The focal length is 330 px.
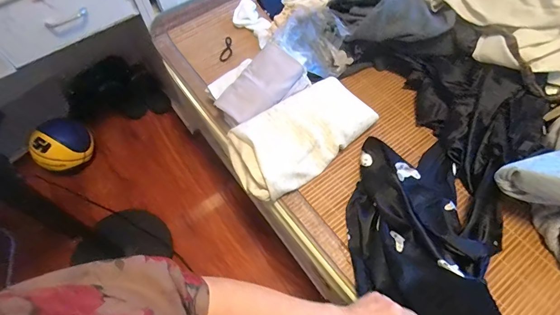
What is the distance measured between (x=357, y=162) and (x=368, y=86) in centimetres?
25.3

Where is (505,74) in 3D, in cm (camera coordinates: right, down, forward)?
(48.3, -17.7, 71.3)

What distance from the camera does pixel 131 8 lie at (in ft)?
3.061

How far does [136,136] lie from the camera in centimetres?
147.9

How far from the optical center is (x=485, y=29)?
0.744 m

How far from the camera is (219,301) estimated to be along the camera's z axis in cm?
37.9

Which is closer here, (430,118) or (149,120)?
(430,118)

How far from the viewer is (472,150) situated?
0.725 meters

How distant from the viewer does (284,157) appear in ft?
2.444

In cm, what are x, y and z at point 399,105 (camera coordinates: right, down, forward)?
(31.5, -13.8, 87.9)

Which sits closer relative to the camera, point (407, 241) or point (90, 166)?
point (407, 241)

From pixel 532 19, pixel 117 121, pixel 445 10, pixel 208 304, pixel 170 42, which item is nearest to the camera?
pixel 208 304

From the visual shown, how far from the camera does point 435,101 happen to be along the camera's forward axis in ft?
2.647

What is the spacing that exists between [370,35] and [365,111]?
0.205m

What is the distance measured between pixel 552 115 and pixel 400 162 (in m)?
0.323

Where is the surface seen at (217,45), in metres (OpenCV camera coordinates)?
(-0.189, -0.341, 1.013)

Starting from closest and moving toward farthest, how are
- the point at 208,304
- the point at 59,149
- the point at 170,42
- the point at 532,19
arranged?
the point at 208,304 < the point at 532,19 < the point at 170,42 < the point at 59,149

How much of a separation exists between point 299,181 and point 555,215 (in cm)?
50.2

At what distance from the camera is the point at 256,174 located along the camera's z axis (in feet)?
2.347

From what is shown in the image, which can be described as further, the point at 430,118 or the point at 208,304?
the point at 430,118

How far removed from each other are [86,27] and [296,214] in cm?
75.9

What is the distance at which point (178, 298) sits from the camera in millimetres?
327

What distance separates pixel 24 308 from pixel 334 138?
0.645 meters
